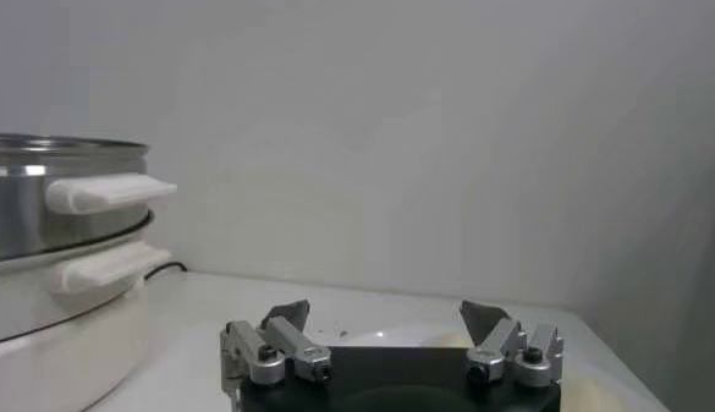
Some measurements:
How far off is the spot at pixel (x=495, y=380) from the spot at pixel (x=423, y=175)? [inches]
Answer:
Just about 19.4 in.
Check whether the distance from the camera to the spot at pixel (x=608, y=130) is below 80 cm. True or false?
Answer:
true
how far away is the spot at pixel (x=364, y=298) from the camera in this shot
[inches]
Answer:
It's about 24.6 in away.
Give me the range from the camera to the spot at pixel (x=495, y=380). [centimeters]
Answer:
Roughly 14.5 cm from the viewpoint.
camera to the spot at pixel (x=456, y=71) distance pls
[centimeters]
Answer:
It's roughly 59.2 cm from the lens.
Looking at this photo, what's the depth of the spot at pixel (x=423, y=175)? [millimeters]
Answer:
Depth: 623 mm.
